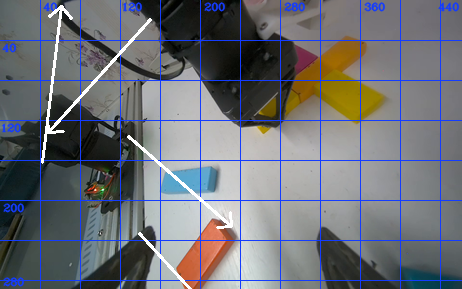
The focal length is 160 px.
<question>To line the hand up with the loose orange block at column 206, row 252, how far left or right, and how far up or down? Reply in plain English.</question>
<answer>Lining up the fingers on the loose orange block at column 206, row 252 means moving them 0.027 m to the left and 0.077 m down.</answer>
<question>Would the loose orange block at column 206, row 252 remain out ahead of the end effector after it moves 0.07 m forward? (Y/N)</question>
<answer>N</answer>
